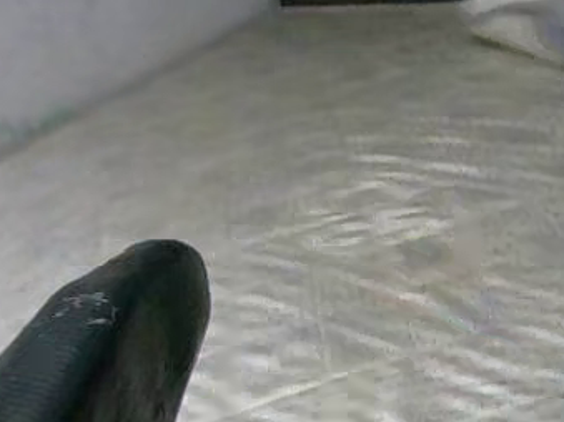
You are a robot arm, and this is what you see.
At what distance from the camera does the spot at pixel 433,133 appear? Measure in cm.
~101.7 centimetres.

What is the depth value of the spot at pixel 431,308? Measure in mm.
~683 millimetres.

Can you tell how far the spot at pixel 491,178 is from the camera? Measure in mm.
~865 millimetres.

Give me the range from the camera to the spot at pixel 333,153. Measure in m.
~1.047 metres.

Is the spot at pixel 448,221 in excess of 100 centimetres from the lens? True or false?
False.

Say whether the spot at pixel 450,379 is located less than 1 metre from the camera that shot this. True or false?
True.

